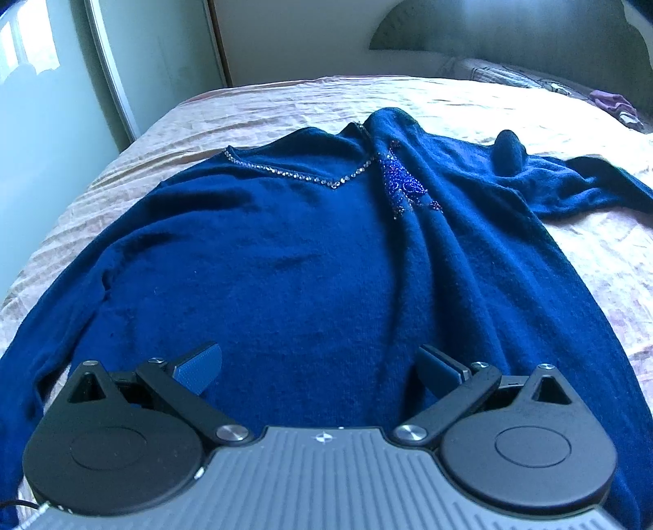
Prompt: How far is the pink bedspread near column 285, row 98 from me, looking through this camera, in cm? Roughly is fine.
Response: 52

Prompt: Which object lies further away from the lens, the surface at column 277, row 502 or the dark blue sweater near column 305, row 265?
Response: dark blue sweater near column 305, row 265

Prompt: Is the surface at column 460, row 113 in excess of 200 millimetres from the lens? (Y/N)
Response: Y.

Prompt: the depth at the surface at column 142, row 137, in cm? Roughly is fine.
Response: 51

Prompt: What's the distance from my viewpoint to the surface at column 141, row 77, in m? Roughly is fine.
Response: 0.74

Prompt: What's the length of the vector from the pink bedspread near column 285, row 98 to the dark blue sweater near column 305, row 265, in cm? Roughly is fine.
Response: 46

